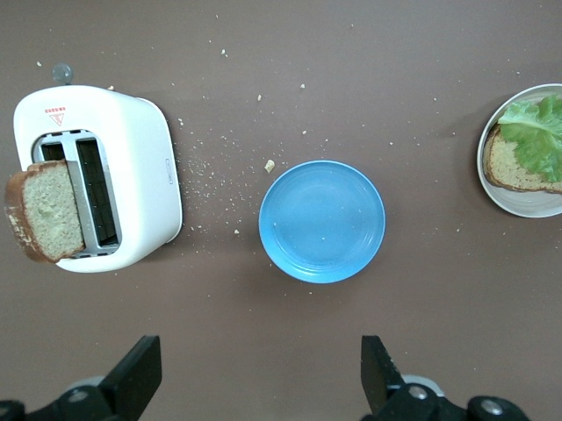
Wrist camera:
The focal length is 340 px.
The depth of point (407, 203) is 54.9 centimeters.
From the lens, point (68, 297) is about 59.8 centimeters away.
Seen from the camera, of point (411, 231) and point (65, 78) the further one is point (411, 231).
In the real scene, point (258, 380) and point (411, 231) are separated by 37.9 centimeters, point to point.
